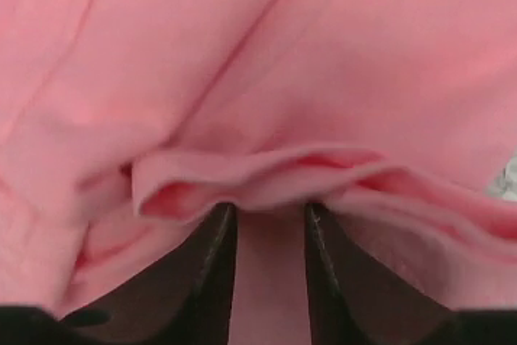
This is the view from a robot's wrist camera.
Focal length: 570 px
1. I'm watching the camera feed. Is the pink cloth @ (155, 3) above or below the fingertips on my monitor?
Above.
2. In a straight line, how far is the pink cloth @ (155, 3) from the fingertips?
About 2.6 inches.
